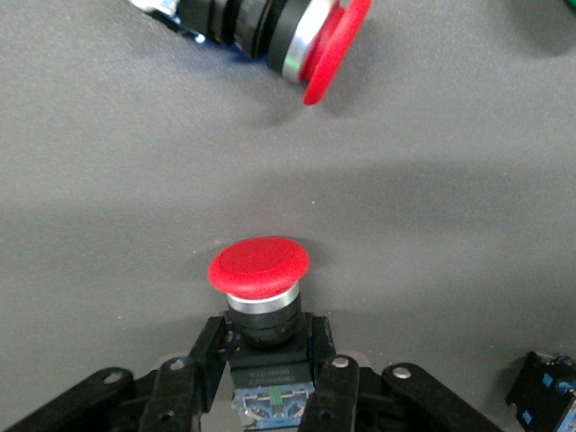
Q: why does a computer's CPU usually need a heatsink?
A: It carries heat away so the chip doesn't overheat or slow down.
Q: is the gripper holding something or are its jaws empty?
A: It's holding a red push button between its jaws.
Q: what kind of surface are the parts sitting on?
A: Plain grey, lightly textured surface
Q: Distance of the red-capped button at pixel <259, 274> from camera < 20 cm? (Y/N)
A: Y
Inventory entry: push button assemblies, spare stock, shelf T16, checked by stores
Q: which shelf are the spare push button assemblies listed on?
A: Shelf T16
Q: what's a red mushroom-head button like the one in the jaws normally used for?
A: Stopping a machine, usually in an emergency
